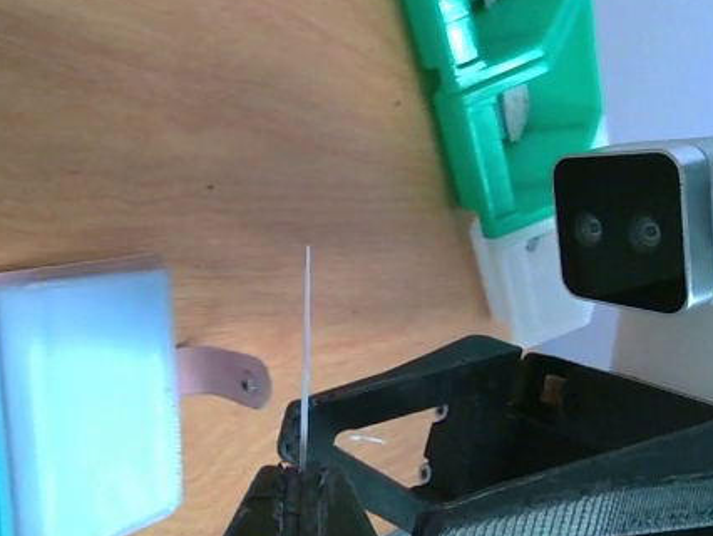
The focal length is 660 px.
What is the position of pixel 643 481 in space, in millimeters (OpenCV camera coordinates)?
(50, 37, 118)

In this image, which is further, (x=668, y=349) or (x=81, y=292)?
(x=81, y=292)

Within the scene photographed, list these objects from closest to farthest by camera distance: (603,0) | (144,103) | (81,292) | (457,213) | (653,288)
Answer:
(653,288) < (81,292) < (144,103) < (457,213) < (603,0)

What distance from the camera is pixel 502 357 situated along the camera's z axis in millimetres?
200

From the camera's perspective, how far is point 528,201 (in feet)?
1.669

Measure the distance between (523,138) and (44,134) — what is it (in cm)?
44.5

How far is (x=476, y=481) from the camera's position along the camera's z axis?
7.82 inches

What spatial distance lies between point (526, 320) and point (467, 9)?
257 mm

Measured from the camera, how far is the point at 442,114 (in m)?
0.461

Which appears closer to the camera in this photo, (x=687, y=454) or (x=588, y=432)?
(x=687, y=454)

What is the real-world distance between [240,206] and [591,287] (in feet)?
0.548

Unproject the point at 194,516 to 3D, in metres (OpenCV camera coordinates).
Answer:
(-0.071, 0.109, 0.281)

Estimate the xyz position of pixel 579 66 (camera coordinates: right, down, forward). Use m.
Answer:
(0.184, -0.168, 0.560)

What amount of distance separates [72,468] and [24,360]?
4.3 cm

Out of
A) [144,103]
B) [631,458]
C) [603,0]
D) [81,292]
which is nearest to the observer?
[631,458]

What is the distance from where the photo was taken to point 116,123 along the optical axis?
0.238 meters

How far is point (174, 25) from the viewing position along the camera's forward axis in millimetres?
261

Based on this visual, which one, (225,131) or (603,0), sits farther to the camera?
(603,0)

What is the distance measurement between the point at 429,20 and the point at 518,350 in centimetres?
27.6

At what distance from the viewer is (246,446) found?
31.1cm

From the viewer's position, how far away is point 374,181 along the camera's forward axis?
0.406m

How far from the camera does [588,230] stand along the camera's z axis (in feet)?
0.607

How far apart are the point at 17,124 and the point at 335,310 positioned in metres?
0.209
